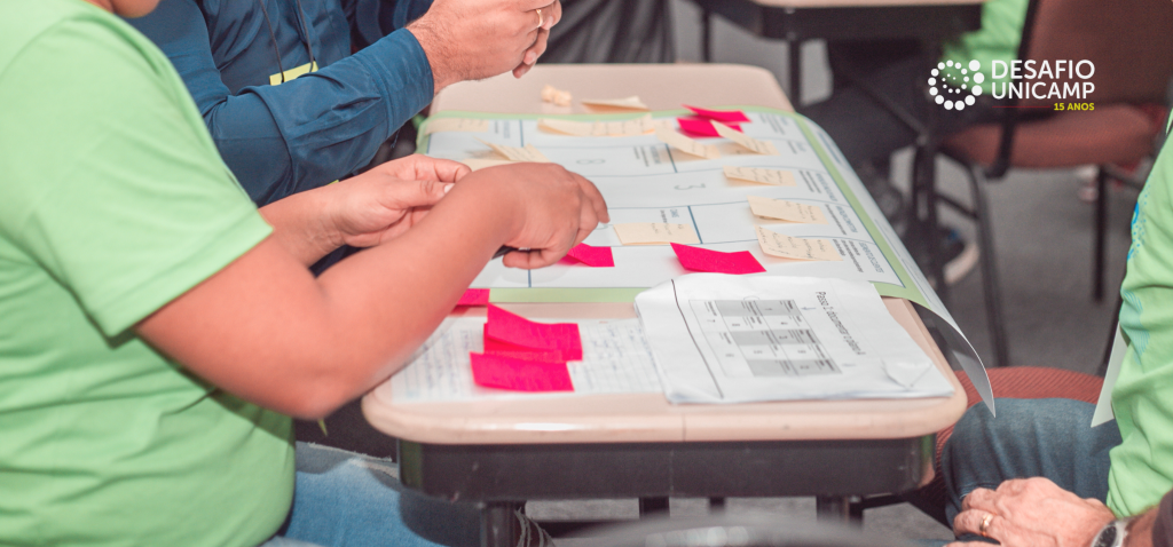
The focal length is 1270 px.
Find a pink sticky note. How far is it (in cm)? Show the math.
Position in the image: (520, 374)
Opposite edges: (473, 367), (574, 386)
Apparent span = sqrt((574 - 473)^2 + (386 - 367)^2) = 103 px
Actual span: about 8.9 cm
Distance from the camera = focal length * actual span / apparent span = 1270 * 8.9 / 103 = 109.7 cm
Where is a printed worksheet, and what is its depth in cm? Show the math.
Position in the image: (709, 209)
Opposite edges: (418, 144), (943, 303)
Apparent span = sqrt((943 - 418)^2 + (303 - 144)^2) = 549 px
Actual span: about 66.6 cm
Distance from the camera = focal length * actual span / apparent span = 1270 * 66.6 / 549 = 154.1 cm
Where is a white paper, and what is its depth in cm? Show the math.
Position in the image: (781, 342)
Opposite edges: (640, 320), (950, 385)
Apparent span = sqrt((950 - 640)^2 + (385 - 320)^2) = 317 px
Actual span: about 28.9 cm
Distance from the camera = focal length * actual span / apparent span = 1270 * 28.9 / 317 = 115.8 cm
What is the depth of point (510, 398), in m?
1.079
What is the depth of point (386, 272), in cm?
106.0
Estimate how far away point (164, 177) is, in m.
0.941
